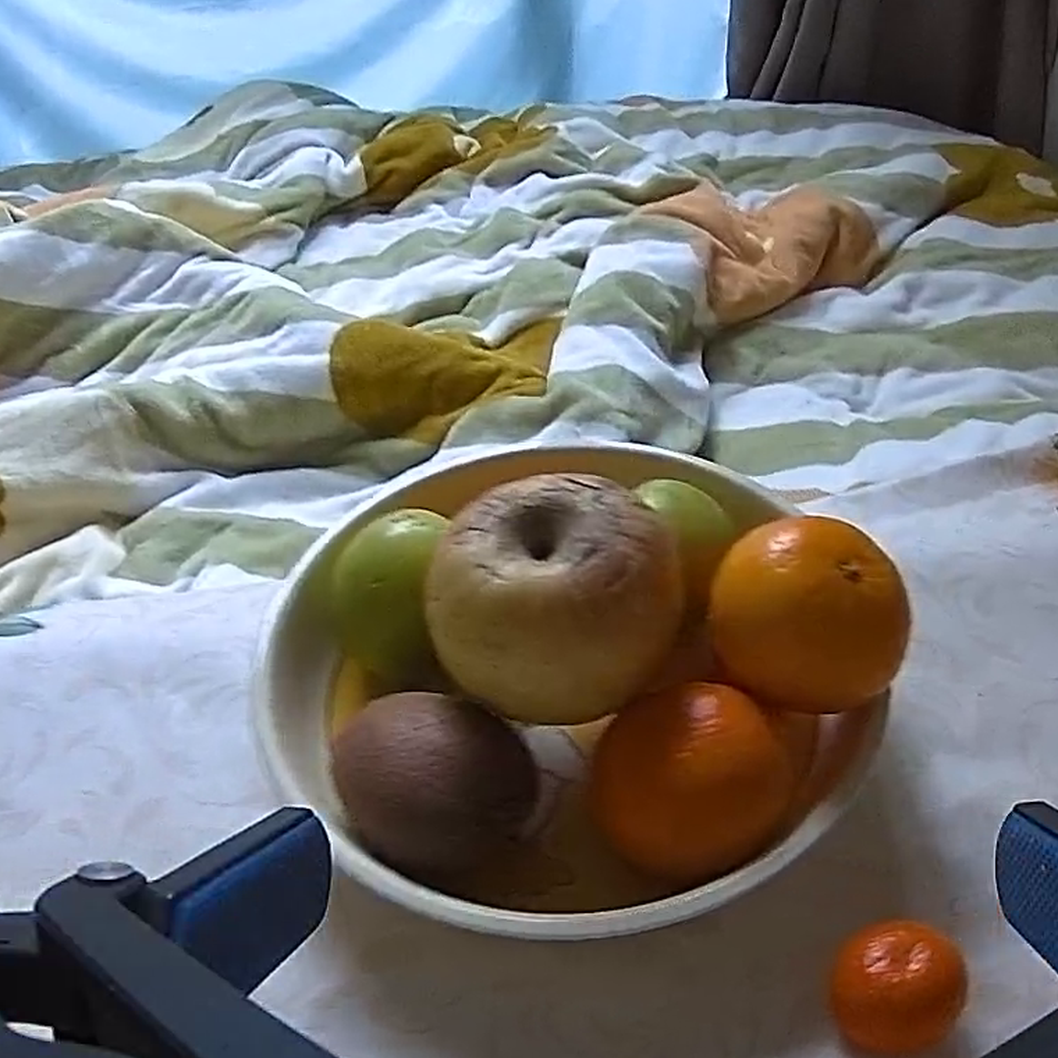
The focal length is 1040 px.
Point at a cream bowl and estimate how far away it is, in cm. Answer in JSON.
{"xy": [288, 709], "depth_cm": 30.1}
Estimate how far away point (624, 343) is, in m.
0.717
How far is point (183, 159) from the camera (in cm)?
101.8
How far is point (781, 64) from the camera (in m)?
1.285
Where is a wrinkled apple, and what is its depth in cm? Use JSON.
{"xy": [553, 597], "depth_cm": 25.9}
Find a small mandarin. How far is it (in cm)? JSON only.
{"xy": [897, 987], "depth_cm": 24.2}
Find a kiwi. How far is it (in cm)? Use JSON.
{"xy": [435, 778], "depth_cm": 26.4}
